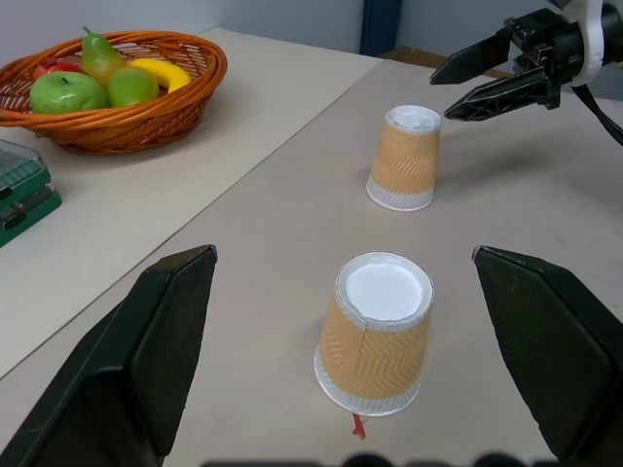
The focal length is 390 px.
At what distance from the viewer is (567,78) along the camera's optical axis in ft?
0.991

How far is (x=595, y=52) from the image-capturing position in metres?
0.285

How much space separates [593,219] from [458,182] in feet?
0.421

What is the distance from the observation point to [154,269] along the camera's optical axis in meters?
0.079

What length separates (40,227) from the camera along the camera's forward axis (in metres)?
0.357

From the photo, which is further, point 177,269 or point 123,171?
point 123,171

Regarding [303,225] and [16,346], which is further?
[303,225]

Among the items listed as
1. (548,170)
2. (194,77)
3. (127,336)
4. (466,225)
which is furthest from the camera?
(194,77)

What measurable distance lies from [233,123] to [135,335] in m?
0.477

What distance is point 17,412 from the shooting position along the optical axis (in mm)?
232

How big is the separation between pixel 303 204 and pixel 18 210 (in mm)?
257

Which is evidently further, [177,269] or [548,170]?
[548,170]

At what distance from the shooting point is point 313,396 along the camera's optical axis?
9.43 inches

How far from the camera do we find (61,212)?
0.372 metres

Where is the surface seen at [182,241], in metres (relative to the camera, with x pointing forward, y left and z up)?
(0.344, 0.116, -0.007)

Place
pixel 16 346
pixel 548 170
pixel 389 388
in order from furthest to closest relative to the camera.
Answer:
1. pixel 548 170
2. pixel 16 346
3. pixel 389 388

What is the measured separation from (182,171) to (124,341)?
38.5 centimetres

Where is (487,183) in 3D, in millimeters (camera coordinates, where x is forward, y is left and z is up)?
(405, -184, 53)

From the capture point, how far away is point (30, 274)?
31.5cm

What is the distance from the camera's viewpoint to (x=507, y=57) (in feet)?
1.150

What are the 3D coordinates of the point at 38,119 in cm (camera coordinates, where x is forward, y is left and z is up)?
(36.6, 26.3, 11.0)

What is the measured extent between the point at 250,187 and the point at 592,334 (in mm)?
363

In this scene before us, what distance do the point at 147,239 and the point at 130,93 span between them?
7.96 inches
